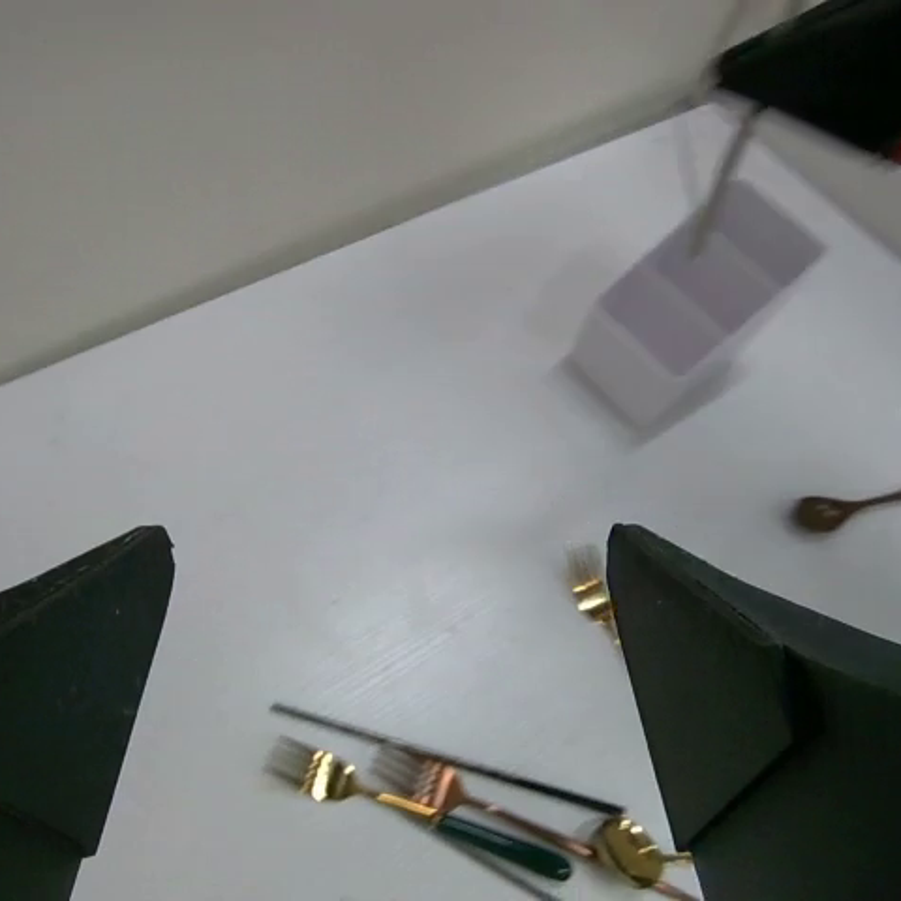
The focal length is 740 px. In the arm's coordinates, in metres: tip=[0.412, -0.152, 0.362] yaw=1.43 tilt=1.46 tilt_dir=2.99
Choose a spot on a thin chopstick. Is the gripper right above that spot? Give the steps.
Thin chopstick: at (526, 783)
Where the gripper would land: (324, 798)
Offset right in the picture ≈ 0.124 m
Offset up in the picture ≈ 0.010 m
Picture right, in the arm's axes = (cos(yaw), sin(yaw)) = (cos(1.43), sin(1.43)) = (0.140, 0.990)
Picture up, in the arm's axes = (-sin(yaw), cos(yaw)) = (-0.990, 0.140)
Move = offset right * picture right + offset up * picture up = 0.124 * (0.140, 0.990) + 0.010 * (-0.990, 0.140) = (0.007, 0.124) m
Goal = tip + move = (0.412, -0.152) + (0.007, 0.124) = (0.419, -0.028) m
Length of the move = sqrt(0.007^2 + 0.124^2) = 0.124 m
Lined up (within 0.02 m)? 0.124 >= 0.02, so no
